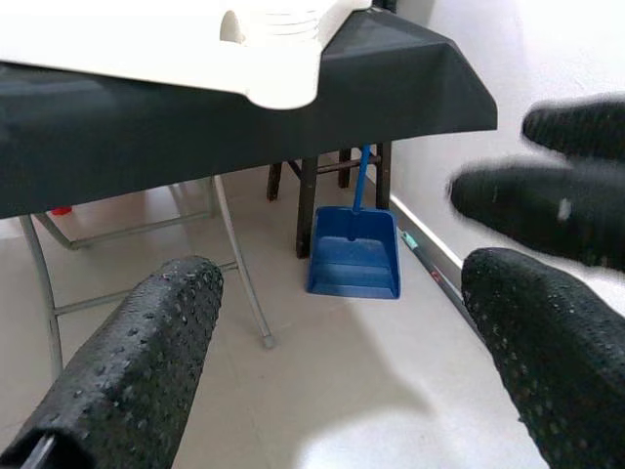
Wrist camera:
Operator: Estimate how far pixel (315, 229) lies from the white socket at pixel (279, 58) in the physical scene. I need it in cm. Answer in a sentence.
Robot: My estimate is 88.4 cm.
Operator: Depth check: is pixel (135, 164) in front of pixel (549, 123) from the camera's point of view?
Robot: no
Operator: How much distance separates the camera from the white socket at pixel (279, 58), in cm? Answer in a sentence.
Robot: That's 26.0 cm.
